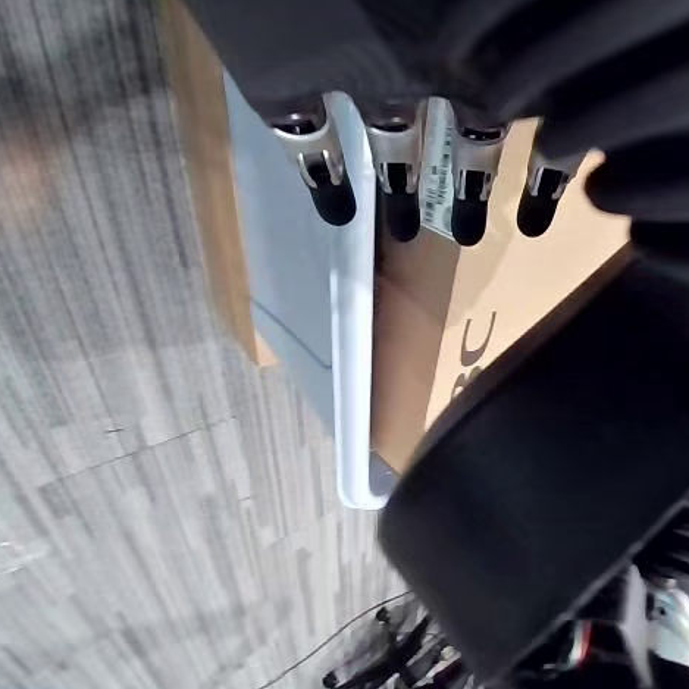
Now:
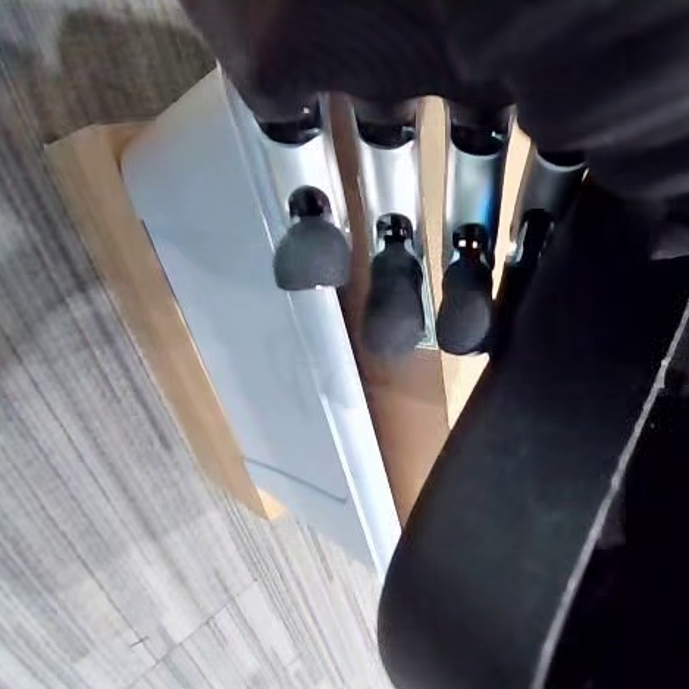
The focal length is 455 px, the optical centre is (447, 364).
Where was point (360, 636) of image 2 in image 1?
[313, 499]
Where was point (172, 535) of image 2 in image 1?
[169, 350]
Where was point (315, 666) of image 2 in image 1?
[264, 510]
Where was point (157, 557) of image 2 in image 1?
[151, 365]
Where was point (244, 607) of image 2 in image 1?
[217, 437]
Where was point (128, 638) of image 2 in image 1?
[105, 424]
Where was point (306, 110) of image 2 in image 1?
on the gripper
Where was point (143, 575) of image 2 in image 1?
[133, 375]
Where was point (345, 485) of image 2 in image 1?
[333, 355]
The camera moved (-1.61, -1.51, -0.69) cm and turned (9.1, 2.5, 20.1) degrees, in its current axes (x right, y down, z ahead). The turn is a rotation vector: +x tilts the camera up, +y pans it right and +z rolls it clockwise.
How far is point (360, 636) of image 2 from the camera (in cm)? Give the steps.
In image 1: (313, 499)
Lens distortion: small
Without the rotation = (313, 499) rotated by (-9.1, -2.5, -20.1) degrees = (354, 629)
Parallax in y = 629 - 636 = -7 px, too small to triangulate
Depth: about 115.5 cm
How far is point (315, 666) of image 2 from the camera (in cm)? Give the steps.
In image 1: (264, 510)
Lens distortion: small
Without the rotation = (264, 510) rotated by (-9.1, -2.5, -20.1) degrees = (306, 662)
Parallax in x = 306 - 315 = -9 px, too small to triangulate
Depth: about 103.6 cm
